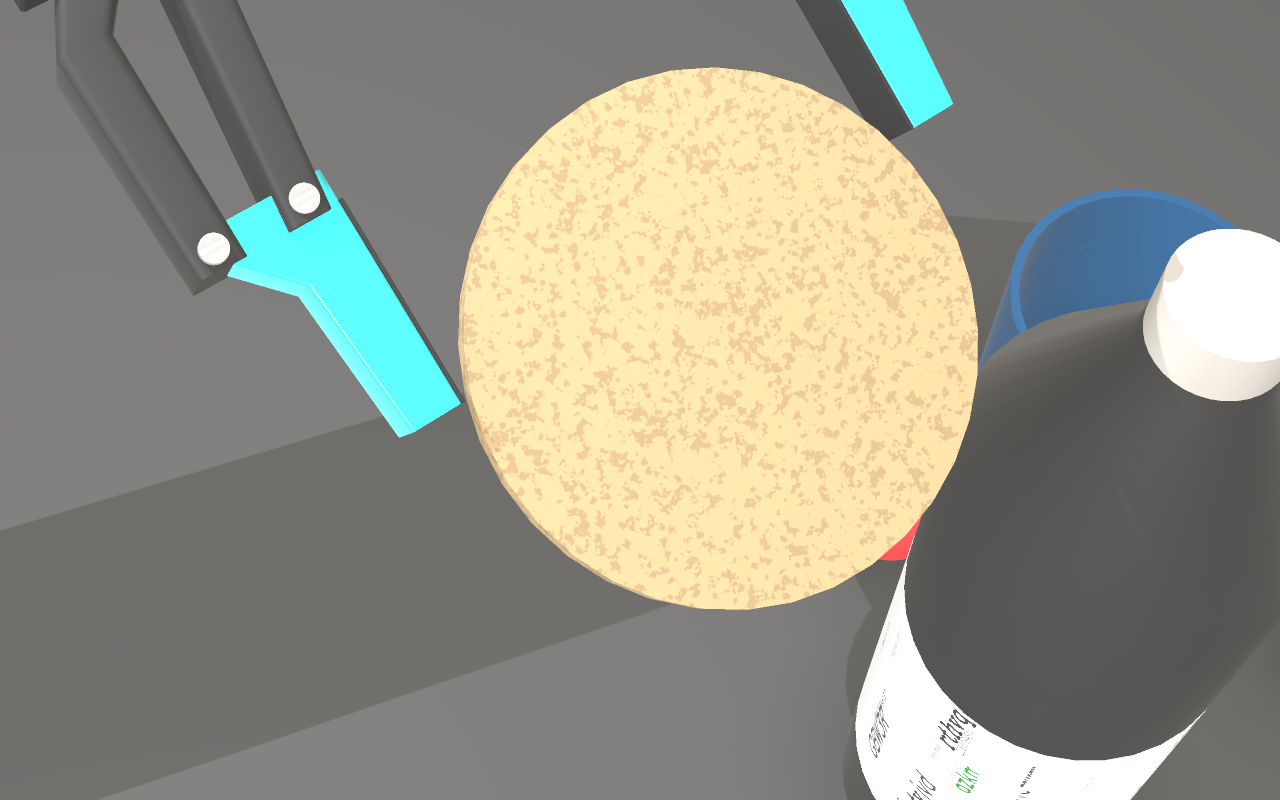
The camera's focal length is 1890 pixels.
Q: I'd like to know how much farther the bottle at column 1089, row 548 is than the coaster at column 718, row 339 from where the camera is.
(a) 104 millimetres
(b) 215 millimetres
A: (a)
Q: Using depth, how far is the coaster at column 718, row 339 from the bottle at column 1089, row 548?
(a) 139 millimetres
(b) 96 millimetres
A: (a)
Q: Guess how far the spot at pixel column 888, row 771 is from the lens.
(a) 1035 millimetres
(b) 170 millimetres
(c) 311 millimetres
(d) 567 millimetres
A: (d)
Q: Tell me the distance between the camera and the spot at pixel column 900, row 651.
(a) 514 millimetres
(b) 359 millimetres
A: (a)
Q: Can you tell how far the spot at pixel column 1113, row 229 is from the camera?
(a) 914 millimetres
(b) 651 millimetres
(c) 464 millimetres
A: (b)
Q: how far between the spot at pixel column 888, row 771 and the spot at pixel column 848, row 757
(a) 155 millimetres
(b) 57 millimetres
(c) 94 millimetres
(d) 255 millimetres
A: (b)
